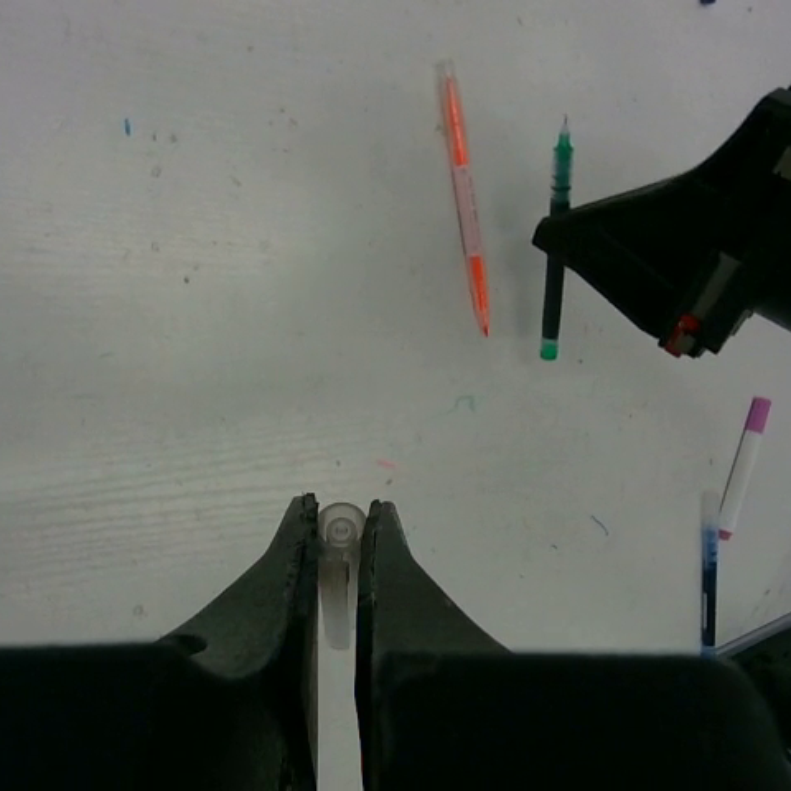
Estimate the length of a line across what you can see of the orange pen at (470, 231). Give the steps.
Real span ≈ 14.6 cm
Opposite edges: (444, 61), (487, 334)
Span in pixels = √((487 − 444)² + (334 − 61)²) = 276 px
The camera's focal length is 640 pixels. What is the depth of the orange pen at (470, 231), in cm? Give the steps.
Distance from the camera = focal length × real span ÷ span in pixels = 640 × 14.6 ÷ 276 = 33.9 cm
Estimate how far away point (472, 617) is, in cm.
38.3
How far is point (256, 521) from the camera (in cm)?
30.1
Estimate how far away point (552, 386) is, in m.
0.40
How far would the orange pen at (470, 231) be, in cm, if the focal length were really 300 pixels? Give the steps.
Distance from the camera = focal length × real span ÷ span in pixels = 300 × 14.6 ÷ 276 = 15.9 cm
